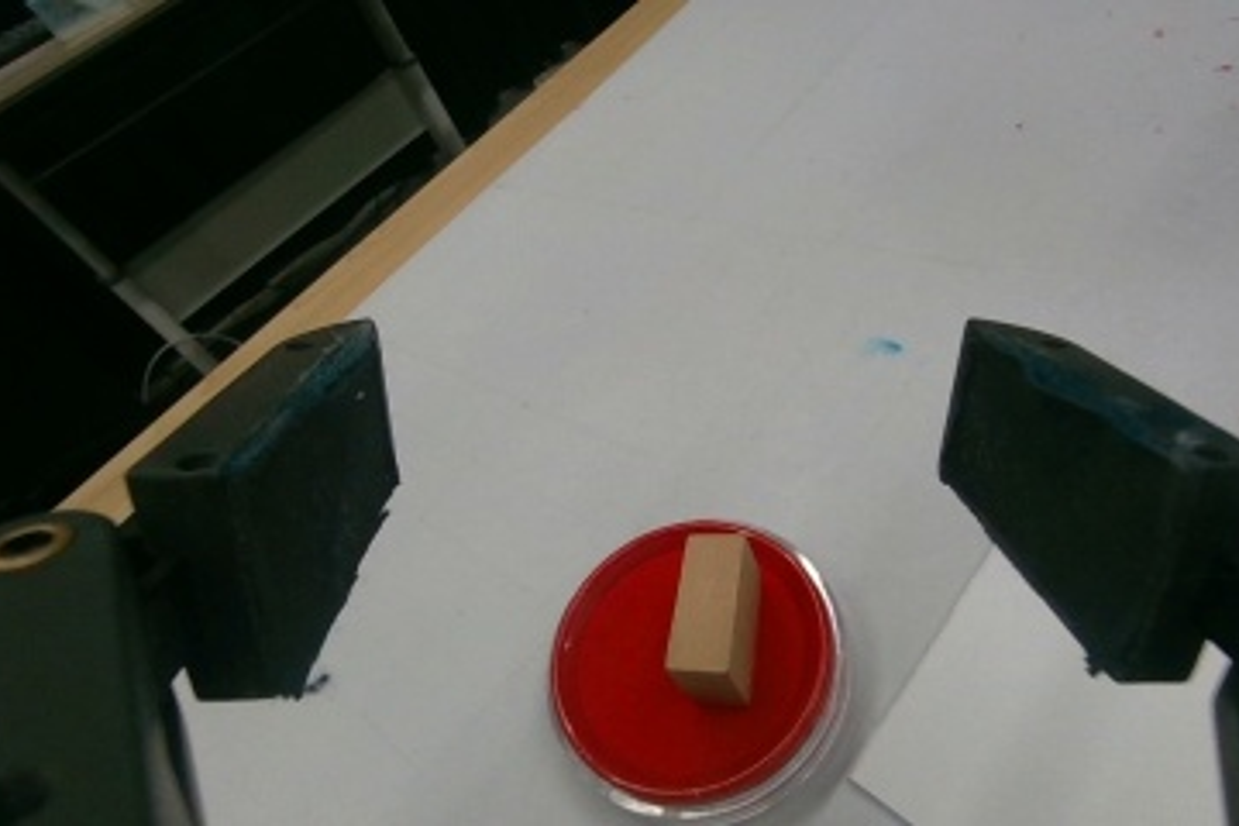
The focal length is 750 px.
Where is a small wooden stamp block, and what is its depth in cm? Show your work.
Pixel: (710, 617)
Opposite edges: (706, 699), (721, 534)
Apparent size = sqrt((721 - 706)^2 + (699 - 534)^2) = 166 px
Real size ≈ 3.9 cm
Distance = focal length * real size / apparent size = 750 * 3.9 / 166 = 17.6 cm
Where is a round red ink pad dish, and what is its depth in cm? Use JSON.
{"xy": [617, 707], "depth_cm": 19.2}
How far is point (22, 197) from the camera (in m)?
1.240
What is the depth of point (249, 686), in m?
0.074
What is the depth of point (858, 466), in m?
0.229
